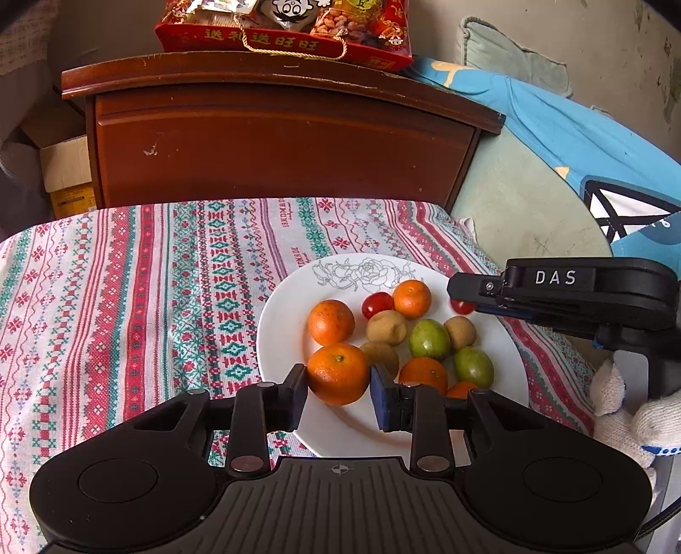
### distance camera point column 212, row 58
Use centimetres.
about 19.5cm

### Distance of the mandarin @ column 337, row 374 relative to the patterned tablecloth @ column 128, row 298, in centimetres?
about 17.6cm

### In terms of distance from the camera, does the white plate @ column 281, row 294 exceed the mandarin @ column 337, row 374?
yes

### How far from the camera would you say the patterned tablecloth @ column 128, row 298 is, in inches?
about 8.0in

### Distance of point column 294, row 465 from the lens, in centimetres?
about 6.0cm

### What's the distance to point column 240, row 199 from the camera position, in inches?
about 11.7in

